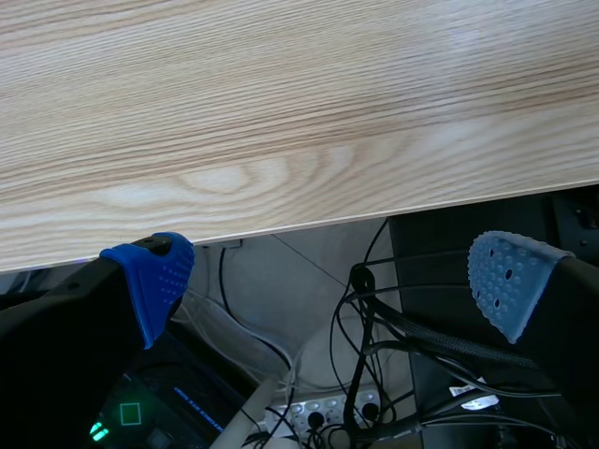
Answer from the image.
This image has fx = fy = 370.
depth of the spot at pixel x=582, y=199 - 35.5 cm
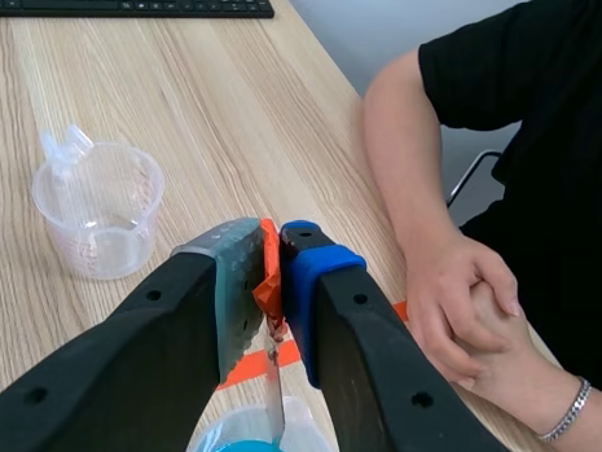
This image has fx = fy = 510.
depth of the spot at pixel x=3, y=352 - 38.5 cm
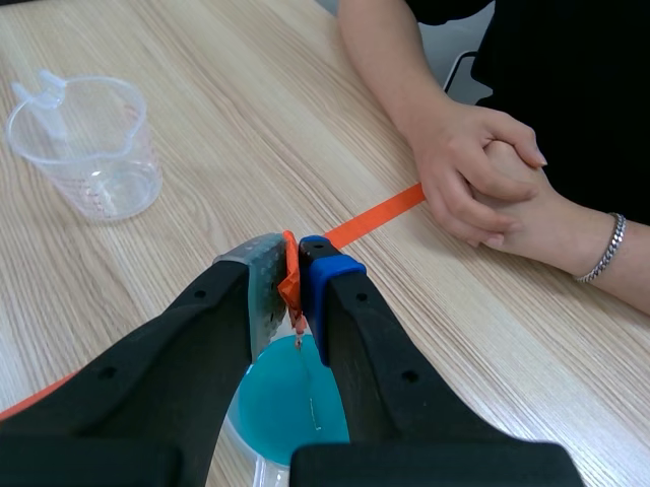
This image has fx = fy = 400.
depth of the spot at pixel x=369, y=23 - 45.9 cm
